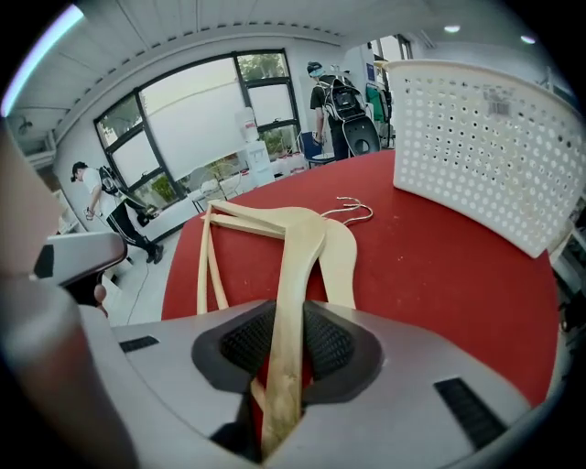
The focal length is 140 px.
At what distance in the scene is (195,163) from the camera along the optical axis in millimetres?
2080

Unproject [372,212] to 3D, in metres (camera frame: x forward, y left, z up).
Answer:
(0.192, -0.123, 0.030)

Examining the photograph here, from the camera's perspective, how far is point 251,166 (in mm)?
1957

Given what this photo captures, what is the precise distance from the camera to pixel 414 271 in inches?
4.56

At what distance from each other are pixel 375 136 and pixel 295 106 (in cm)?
201.8

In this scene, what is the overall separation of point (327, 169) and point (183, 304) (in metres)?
0.413

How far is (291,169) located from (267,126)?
3.299 ft

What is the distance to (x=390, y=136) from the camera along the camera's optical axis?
8.527ft

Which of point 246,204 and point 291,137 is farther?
point 291,137

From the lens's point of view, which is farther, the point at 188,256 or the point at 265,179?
the point at 265,179

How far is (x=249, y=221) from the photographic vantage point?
0.659 feet

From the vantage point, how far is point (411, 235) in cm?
14.9

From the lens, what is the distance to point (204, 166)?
218.9 cm

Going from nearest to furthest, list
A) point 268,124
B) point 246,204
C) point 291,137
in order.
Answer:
point 246,204, point 268,124, point 291,137

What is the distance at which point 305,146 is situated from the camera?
6.304 ft

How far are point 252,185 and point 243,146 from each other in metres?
0.979

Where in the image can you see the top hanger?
(299, 256)

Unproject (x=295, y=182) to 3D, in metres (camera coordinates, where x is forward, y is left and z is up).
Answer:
(0.325, -0.011, 0.121)
